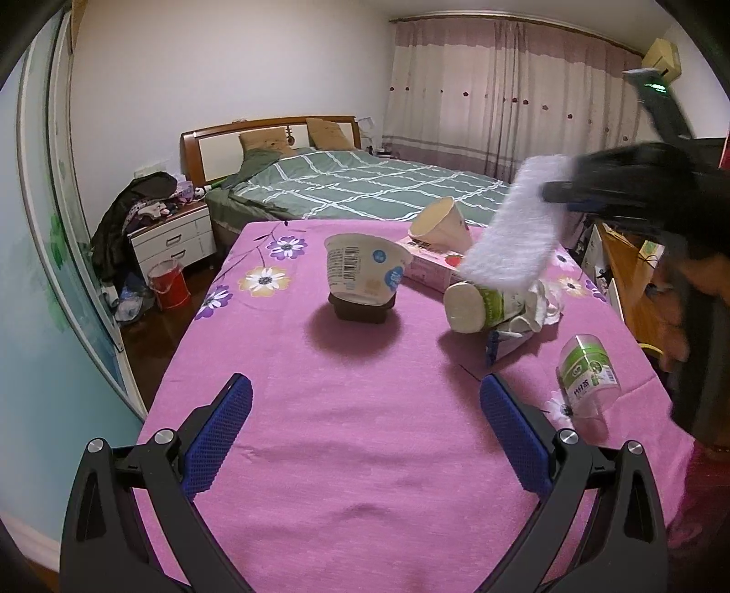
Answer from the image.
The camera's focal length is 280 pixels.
Tell me the distance between the spot at (412,534) and the spot at (528,194). [cm] Just the number. 27.9
Is the spot at (528,194) nearer to the point the photo was taken from than the spot at (425,174)? Answer yes or no. yes
Say how far the spot at (425,174) is from the spot at (542,443). [cm] Just the number. 223.6
How far away from the viewer does the spot at (413,148) sit, in cm? Just the number. 304.5
Between the spot at (167,355) and the spot at (413,148), what's the distance, in cm? Just the number. 327.9
How far is the spot at (542,443) from me, looking through this camera, in cm? Just the number. 6.2
whats closer to the camera the spot at (412,534) or the spot at (375,383) spot at (412,534)
How much distance separates the camera from the spot at (167,355), in cm? Just the number. 119.5
